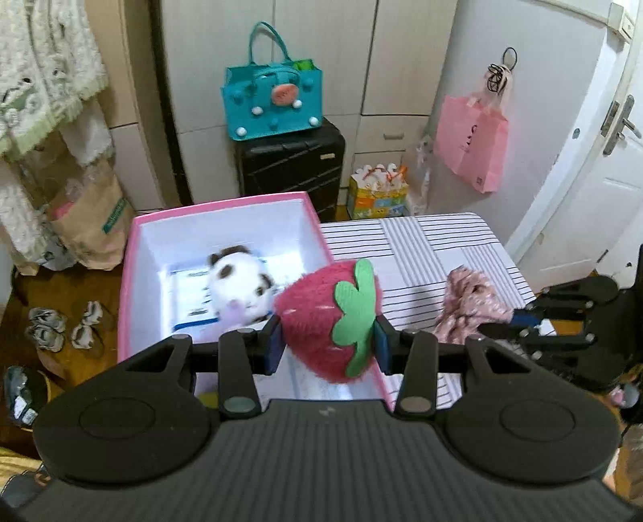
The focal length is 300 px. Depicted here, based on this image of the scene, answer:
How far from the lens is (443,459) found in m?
0.041

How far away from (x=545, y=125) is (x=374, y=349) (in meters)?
0.899

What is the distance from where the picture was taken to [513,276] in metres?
0.444

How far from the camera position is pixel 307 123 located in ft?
2.932

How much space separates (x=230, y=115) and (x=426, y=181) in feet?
2.838

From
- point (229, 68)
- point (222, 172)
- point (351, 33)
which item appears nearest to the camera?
point (229, 68)

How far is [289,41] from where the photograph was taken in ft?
2.659

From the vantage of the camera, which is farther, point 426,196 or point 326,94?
point 426,196

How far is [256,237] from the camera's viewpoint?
376 mm

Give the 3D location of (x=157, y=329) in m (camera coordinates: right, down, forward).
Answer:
(-0.195, 0.095, 0.302)

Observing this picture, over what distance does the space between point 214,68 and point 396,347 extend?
100.3cm

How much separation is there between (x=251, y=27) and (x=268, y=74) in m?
0.210

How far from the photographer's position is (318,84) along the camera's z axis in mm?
806

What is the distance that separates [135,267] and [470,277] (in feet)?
1.127

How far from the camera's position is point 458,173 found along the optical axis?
3.251ft

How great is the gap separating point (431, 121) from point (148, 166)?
1.242 metres

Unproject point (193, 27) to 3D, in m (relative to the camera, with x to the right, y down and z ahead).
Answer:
(-0.403, -0.677, 0.669)

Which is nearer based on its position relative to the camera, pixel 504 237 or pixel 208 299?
pixel 208 299

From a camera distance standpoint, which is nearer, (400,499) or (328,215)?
(400,499)

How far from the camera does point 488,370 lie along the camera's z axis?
7.1 cm

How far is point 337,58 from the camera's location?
2.968ft

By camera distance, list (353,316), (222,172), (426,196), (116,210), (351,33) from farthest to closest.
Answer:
1. (426,196)
2. (222,172)
3. (116,210)
4. (351,33)
5. (353,316)

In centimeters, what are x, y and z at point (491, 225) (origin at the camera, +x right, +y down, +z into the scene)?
(60.2, -8.3, 97.0)
